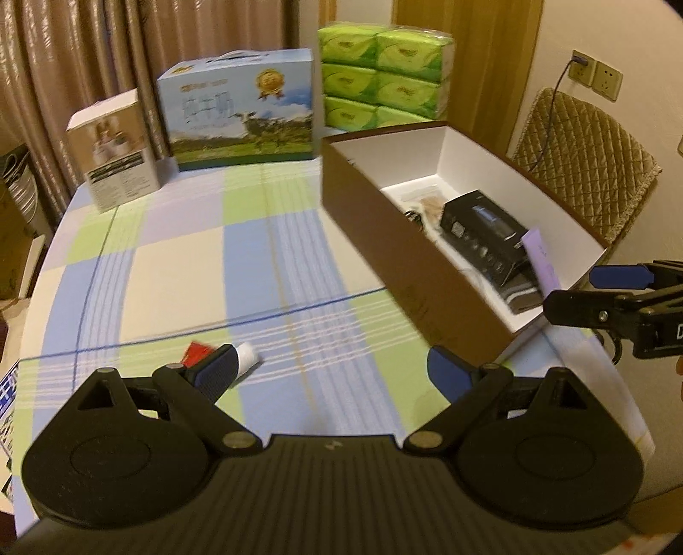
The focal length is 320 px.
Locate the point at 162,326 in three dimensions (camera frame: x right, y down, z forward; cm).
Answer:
(-20.5, 6.5, 33.9)

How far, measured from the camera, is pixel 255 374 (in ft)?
1.012

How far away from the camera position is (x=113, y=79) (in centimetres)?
89.6

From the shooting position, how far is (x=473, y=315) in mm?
247

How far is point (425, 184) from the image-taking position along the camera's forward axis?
0.538 m

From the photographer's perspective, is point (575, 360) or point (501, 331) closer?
point (501, 331)

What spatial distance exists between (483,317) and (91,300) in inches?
18.70

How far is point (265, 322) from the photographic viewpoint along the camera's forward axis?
13.87 inches

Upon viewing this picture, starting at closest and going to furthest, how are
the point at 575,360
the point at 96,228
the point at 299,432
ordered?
the point at 299,432
the point at 575,360
the point at 96,228

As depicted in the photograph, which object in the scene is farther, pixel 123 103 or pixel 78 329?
pixel 123 103

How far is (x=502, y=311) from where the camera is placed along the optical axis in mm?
362

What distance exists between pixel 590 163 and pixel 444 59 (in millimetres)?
482

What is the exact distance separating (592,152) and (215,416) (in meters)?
0.906

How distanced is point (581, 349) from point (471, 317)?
0.763 feet

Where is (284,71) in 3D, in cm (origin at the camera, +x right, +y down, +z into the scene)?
(-8.0, -32.9, 44.4)

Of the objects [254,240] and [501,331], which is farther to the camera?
[254,240]

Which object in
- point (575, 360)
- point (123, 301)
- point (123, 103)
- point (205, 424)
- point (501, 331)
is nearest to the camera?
point (205, 424)

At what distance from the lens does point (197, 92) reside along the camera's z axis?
0.445 meters

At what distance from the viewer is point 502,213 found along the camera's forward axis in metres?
0.391

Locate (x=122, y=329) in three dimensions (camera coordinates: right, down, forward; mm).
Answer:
(-262, 72, 329)

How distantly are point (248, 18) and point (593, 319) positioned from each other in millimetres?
1496

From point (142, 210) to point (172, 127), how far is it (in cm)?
16.0

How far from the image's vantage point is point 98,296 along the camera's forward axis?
358mm
